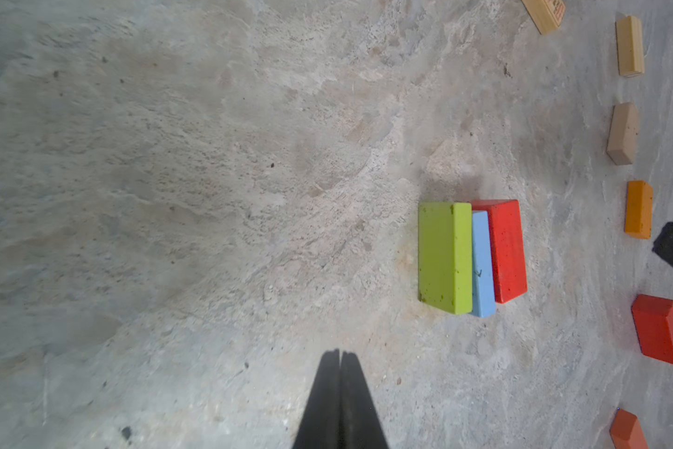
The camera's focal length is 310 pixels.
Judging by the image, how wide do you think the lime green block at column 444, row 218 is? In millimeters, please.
32 mm

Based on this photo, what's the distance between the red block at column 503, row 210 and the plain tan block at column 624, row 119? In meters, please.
0.27 m

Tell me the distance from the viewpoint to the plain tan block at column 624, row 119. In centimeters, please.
34 cm

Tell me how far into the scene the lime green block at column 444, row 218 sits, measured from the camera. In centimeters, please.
19 cm

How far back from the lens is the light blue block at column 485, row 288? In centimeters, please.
19 cm

